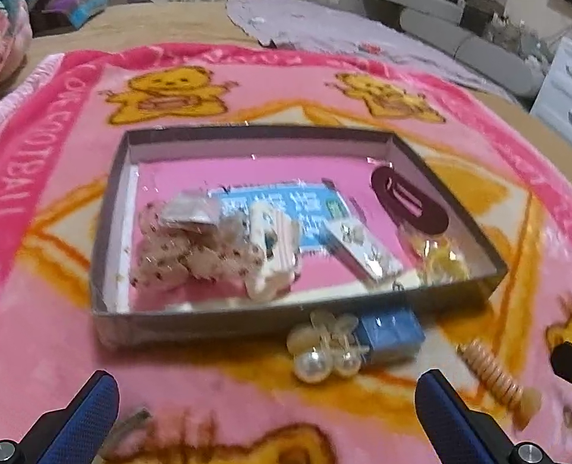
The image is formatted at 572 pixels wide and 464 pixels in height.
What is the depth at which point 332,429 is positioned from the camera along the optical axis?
18.1 cm

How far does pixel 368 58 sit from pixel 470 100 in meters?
0.263

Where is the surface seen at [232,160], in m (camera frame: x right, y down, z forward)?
(-0.055, -0.076, 0.377)

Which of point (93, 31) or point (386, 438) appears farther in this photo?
point (93, 31)

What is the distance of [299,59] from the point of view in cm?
68.3

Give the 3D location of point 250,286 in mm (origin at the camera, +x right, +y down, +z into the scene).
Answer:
(-23, 34, 232)

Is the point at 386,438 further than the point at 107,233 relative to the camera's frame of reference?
No

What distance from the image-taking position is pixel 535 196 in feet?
1.525

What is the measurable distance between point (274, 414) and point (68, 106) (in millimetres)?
500

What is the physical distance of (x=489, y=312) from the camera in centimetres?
27.3

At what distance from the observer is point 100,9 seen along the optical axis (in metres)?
1.141

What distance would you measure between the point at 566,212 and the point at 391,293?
0.452 metres

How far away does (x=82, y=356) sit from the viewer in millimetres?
192

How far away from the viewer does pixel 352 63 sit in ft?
2.389

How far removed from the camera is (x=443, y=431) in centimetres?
8.5

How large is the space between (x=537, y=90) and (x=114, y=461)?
6.638 feet

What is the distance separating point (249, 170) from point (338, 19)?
130.4 cm

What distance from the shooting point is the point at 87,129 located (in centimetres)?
40.2

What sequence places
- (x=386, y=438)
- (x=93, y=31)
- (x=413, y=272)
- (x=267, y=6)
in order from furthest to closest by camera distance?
1. (x=267, y=6)
2. (x=93, y=31)
3. (x=413, y=272)
4. (x=386, y=438)

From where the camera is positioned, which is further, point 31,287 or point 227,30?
point 227,30

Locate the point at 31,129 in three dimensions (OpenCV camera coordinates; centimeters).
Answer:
(-33.4, -15.0, 39.1)

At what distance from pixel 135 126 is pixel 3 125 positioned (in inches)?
7.87

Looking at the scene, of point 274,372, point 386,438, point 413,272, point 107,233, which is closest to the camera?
point 386,438
